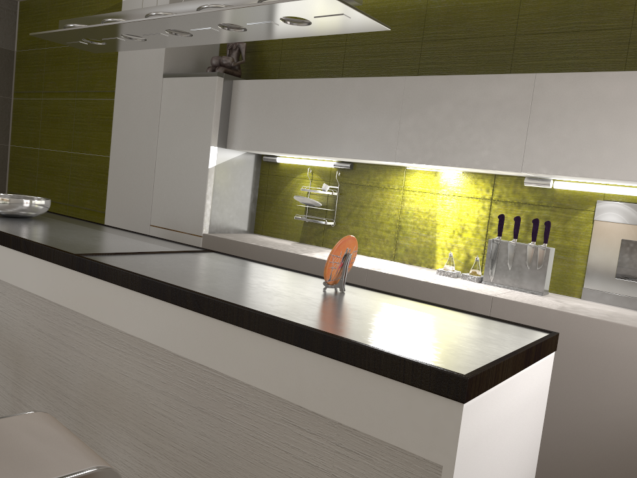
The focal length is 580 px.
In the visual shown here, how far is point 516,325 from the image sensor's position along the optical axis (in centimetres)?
173

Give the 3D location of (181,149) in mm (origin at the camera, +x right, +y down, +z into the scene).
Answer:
(-889, -579, 3731)

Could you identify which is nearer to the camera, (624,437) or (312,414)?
(312,414)

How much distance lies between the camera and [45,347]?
2.55 meters

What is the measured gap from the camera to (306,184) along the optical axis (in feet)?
12.2

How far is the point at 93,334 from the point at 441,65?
7.27 feet

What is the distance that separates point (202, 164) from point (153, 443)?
195 centimetres

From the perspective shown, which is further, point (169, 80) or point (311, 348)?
point (169, 80)

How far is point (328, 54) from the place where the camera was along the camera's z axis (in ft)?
11.8

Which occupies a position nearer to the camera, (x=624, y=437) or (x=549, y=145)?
(x=624, y=437)

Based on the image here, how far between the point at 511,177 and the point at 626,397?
1.18 metres

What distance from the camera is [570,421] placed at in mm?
2310

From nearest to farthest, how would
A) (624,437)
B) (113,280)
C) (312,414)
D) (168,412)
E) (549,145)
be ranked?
1. (312,414)
2. (113,280)
3. (168,412)
4. (624,437)
5. (549,145)

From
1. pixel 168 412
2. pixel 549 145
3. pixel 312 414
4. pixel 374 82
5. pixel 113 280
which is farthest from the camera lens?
pixel 374 82

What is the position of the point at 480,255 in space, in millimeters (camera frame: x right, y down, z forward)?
(846, 86, 3007)

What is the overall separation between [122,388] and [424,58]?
90.2 inches

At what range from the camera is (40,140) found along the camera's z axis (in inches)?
190

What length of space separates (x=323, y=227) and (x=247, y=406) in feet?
6.35

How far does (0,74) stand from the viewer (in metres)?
4.99

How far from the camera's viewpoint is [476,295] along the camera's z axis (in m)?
2.54

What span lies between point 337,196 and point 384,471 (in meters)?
2.23

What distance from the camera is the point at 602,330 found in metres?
2.23

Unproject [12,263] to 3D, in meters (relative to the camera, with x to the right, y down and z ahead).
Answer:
(-1.22, 0.10, 2.30)
